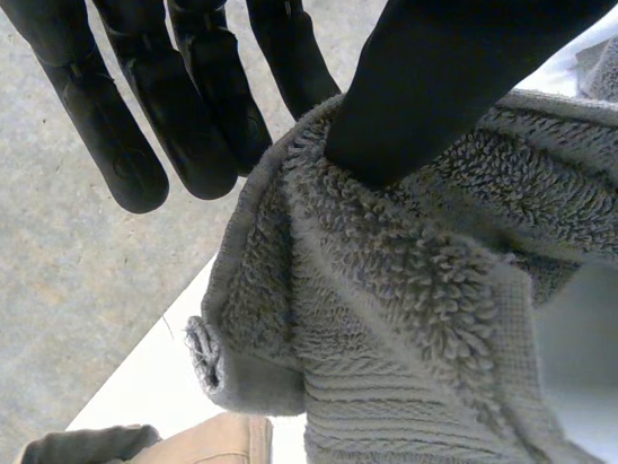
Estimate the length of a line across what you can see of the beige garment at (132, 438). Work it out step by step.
Actual span ~ 15.9 cm
Edge pixels: (42, 438), (271, 438)
Span in pixels = 271 - 42 = 229 px
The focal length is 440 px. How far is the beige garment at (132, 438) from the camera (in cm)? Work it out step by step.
Distance from the camera = focal length * actual span / span in pixels = 440 * 15.9 / 229 = 30.6 cm
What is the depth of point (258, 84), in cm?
73.2
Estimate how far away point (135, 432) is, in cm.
35.8
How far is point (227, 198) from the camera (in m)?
0.719
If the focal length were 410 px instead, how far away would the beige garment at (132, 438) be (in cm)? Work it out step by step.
Distance from the camera = focal length * actual span / span in pixels = 410 * 15.9 / 229 = 28.5 cm
